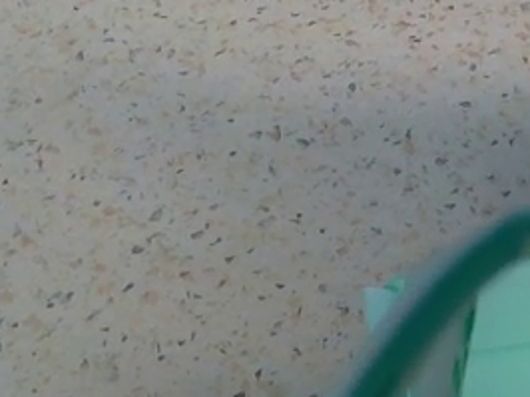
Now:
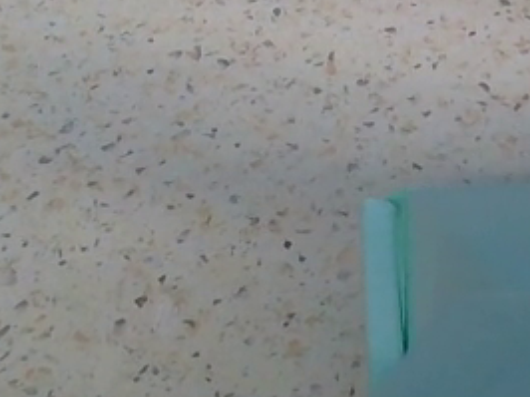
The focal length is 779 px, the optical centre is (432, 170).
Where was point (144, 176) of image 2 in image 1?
[234, 265]
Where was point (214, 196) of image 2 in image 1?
[303, 286]
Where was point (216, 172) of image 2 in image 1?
[303, 260]
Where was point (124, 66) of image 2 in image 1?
[207, 149]
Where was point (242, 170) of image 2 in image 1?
[328, 258]
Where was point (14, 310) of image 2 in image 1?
out of view
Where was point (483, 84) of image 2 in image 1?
out of view
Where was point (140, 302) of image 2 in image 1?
out of view
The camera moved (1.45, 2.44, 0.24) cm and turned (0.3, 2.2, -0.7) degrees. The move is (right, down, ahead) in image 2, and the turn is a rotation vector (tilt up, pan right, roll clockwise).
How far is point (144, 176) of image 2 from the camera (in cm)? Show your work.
Same point in image 1: (234, 265)
Lens distortion: small
Corrected for the turn = (234, 265) rotated by (-0.3, -2.2, 0.7) degrees = (200, 268)
Shift in y = 268 - 176 = 92 px
Pixels from centre = 268 - 170 = 98 px
Depth = (focal length * move down - pixels from centre * move ahead) / shift = (779 * 2.44 - 98 * 0.24) / 92 = (1900.76 - 23.52) / 92 = 1877.24 / 92 = 20.4 cm
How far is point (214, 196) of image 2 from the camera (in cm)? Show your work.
Same point in image 1: (303, 286)
Lens distortion: small
Corrected for the turn = (303, 286) rotated by (-0.3, -2.2, 0.7) degrees = (270, 289)
Shift in y = 289 - 196 = 93 px
Pixels from centre = 289 - 170 = 119 px
Depth = (focal length * move down - pixels from centre * move ahead) / shift = (779 * 2.44 - 119 * 0.24) / 93 = (1900.76 - 28.56) / 93 = 1872.2 / 93 = 20.1 cm
